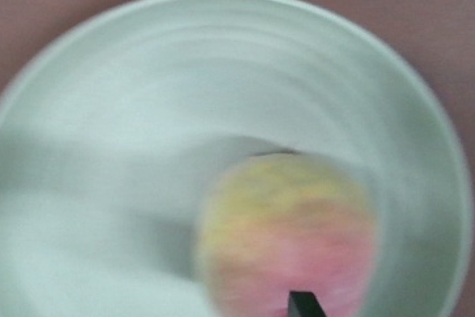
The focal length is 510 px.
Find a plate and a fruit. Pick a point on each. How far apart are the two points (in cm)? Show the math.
Plate: pixel (94, 195), depth ≈ 24.3 cm
Fruit: pixel (288, 245), depth ≈ 21.5 cm
Difference across the image ≈ 8.8 cm
Depth difference = 24.3 - 21.5 = 2.8 cm
Distance = √(difference across the image² + depth difference²) = √(8.8² + 2.8²) = 9.2 cm
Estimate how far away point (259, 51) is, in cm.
22.1
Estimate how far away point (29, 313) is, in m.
0.25
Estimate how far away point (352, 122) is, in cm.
22.8
